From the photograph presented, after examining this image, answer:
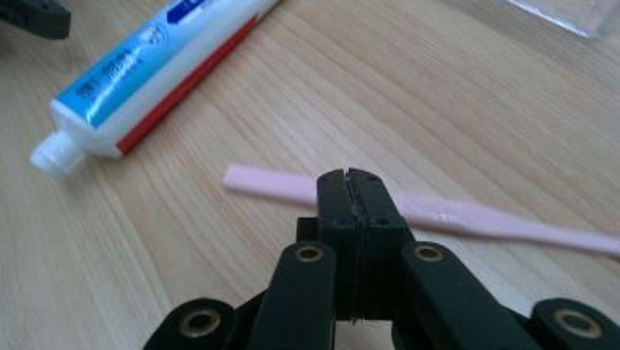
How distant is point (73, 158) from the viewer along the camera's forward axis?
6.37 inches

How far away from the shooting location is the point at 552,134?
0.14m

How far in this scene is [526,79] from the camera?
0.16 m

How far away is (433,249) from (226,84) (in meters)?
0.16

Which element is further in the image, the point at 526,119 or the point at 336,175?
the point at 526,119

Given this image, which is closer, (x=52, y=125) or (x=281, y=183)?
(x=281, y=183)

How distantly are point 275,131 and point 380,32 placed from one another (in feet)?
0.27

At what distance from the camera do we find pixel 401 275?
2.78 inches

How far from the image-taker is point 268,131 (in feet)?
0.57

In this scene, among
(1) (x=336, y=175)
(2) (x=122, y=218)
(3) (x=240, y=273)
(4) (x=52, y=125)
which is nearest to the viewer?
(1) (x=336, y=175)

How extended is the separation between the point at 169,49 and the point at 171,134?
0.04 meters

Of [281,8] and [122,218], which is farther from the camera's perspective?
[281,8]

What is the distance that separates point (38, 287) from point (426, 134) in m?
0.19

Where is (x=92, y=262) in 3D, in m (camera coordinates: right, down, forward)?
(-0.100, 0.040, 0.157)

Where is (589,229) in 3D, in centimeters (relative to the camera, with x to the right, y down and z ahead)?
(10.5, 2.1, 12.6)

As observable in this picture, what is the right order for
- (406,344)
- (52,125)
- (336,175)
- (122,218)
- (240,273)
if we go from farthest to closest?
(52,125) > (122,218) > (240,273) > (336,175) > (406,344)

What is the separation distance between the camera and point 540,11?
6.82 inches

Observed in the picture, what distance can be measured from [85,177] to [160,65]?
71mm

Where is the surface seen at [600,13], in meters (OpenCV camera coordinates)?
(0.136, -0.076, 0.158)

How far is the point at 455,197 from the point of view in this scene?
14.1 centimetres

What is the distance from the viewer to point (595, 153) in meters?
0.14

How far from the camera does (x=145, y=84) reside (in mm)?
167

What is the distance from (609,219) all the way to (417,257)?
4.25 inches
